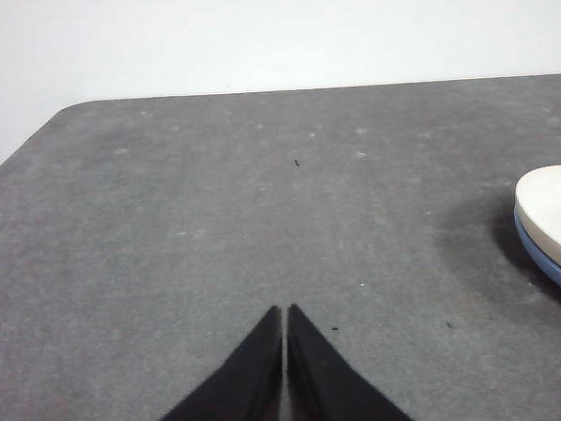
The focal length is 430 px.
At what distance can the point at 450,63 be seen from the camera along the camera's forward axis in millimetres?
704

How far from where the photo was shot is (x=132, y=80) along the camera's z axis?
678mm

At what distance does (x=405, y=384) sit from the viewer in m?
0.24

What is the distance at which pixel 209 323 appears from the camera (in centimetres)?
27.9

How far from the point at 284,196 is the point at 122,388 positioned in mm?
227

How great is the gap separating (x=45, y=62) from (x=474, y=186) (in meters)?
0.63

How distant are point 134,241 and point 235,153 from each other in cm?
18.4

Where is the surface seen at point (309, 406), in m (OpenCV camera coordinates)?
(0.006, 0.037, 0.081)

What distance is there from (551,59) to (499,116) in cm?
24.8

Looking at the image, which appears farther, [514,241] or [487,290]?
[514,241]

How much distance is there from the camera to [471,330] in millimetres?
266

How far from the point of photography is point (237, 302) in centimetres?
29.5

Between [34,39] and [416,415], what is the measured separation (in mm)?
700

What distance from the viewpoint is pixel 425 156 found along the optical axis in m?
0.48

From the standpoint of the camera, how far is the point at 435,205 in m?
0.39

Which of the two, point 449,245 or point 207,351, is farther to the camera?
point 449,245

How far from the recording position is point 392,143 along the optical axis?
0.51 meters

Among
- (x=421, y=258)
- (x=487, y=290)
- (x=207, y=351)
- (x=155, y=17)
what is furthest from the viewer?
(x=155, y=17)

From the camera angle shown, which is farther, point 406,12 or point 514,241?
point 406,12

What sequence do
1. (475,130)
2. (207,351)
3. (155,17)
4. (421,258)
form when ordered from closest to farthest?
(207,351), (421,258), (475,130), (155,17)

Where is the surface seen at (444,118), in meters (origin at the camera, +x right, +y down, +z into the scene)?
(0.219, -0.123, 0.573)

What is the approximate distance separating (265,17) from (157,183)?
34.5 centimetres

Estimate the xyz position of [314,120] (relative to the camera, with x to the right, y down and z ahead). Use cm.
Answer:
(4.7, -12.4, 58.8)
